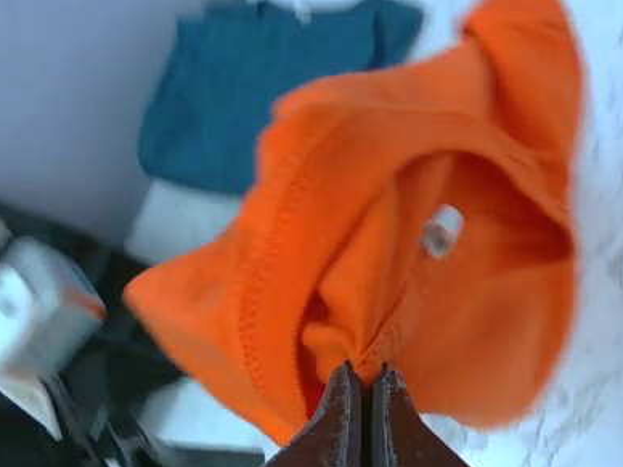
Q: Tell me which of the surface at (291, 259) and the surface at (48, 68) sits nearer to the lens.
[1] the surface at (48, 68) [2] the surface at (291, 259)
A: [2] the surface at (291, 259)
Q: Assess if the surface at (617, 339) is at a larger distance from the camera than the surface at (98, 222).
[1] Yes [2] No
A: [2] No
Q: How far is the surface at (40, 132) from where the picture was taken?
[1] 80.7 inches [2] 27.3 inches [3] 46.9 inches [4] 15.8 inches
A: [2] 27.3 inches
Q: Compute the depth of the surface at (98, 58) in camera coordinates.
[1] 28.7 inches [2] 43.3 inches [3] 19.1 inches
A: [1] 28.7 inches
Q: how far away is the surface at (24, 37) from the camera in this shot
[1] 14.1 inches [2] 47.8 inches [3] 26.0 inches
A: [3] 26.0 inches
